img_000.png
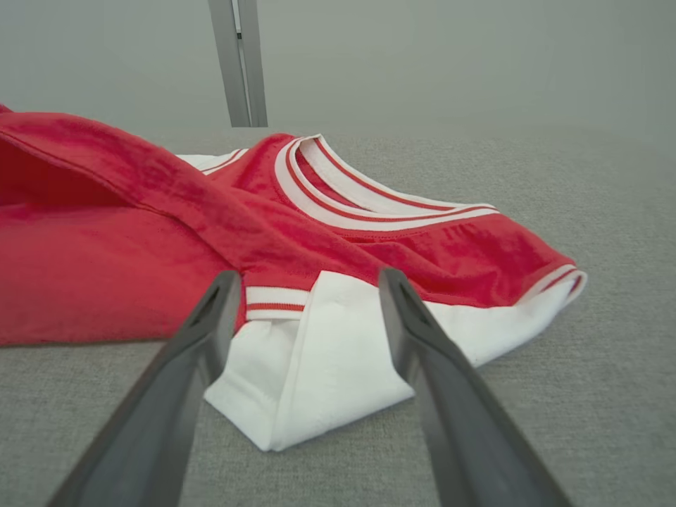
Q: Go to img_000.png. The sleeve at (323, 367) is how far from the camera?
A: 15 centimetres
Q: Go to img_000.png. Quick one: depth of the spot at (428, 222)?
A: 21 centimetres
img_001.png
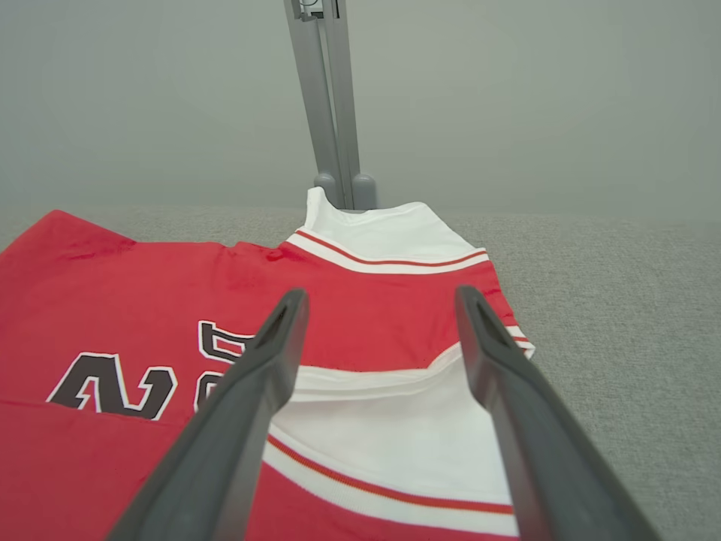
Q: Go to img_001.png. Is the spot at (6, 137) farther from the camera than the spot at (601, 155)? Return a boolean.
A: true
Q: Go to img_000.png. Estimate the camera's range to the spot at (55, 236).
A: 17 centimetres
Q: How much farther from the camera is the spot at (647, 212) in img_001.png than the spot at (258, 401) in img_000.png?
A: 42 centimetres
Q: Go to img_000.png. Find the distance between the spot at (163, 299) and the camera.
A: 17 centimetres
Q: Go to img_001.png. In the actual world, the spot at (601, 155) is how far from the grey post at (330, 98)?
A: 40 centimetres
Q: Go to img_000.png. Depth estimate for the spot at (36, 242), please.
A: 16 centimetres
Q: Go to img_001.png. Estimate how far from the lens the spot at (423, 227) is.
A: 33 centimetres
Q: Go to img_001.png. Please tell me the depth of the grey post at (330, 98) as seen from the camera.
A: 55 centimetres
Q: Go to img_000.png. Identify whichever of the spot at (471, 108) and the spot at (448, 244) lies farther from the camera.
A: the spot at (471, 108)
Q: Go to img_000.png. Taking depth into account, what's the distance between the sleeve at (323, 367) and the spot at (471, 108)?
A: 65 centimetres
